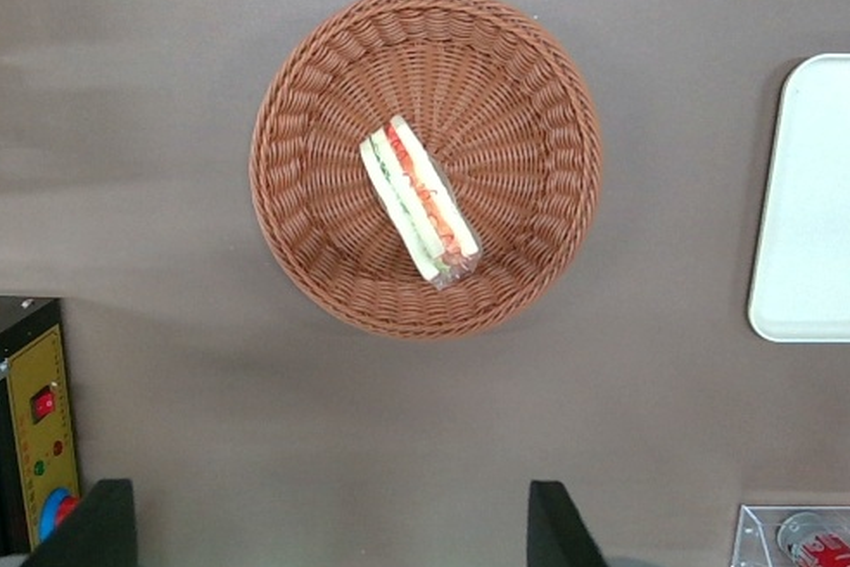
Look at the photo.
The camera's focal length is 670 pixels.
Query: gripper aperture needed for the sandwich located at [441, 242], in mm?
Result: It measures about 50 mm.
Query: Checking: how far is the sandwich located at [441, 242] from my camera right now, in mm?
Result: About 512 mm.
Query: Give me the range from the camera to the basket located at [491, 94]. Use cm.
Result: 58.3 cm or so.
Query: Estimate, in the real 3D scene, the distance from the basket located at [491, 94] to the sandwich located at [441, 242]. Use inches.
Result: That's roughly 6.2 in.
